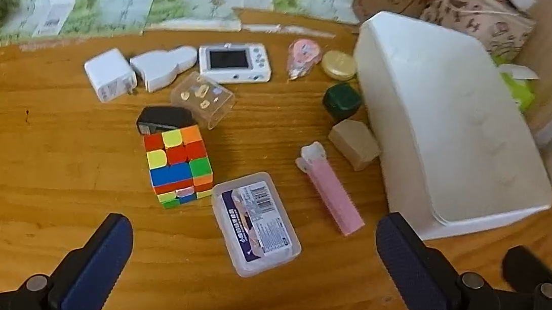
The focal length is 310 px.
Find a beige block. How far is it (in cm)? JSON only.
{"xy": [351, 136], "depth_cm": 35.2}
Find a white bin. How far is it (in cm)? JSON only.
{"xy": [460, 159], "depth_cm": 38.5}
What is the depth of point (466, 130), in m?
0.418
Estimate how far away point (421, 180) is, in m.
0.261
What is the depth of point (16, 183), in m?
0.287
